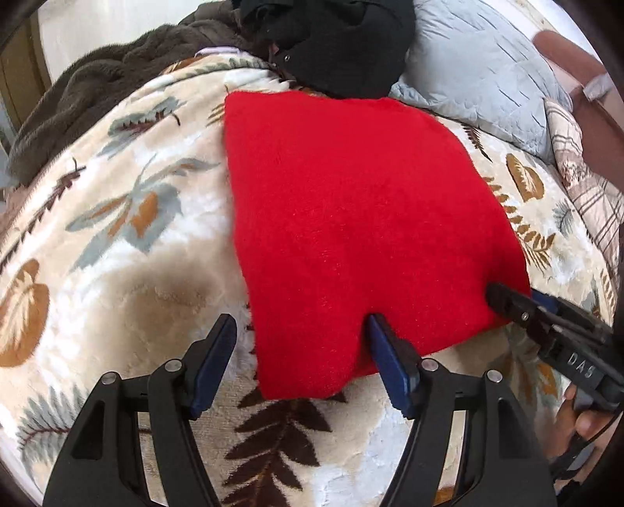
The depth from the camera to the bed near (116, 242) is 13.0 cm.
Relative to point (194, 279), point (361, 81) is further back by 13.9 cm.
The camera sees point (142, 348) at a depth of 10.2 cm.
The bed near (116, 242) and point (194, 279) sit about 6.7 cm from each other.
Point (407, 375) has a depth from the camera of 6.8 cm.
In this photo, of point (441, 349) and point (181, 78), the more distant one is point (181, 78).
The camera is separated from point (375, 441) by 9.7 cm.
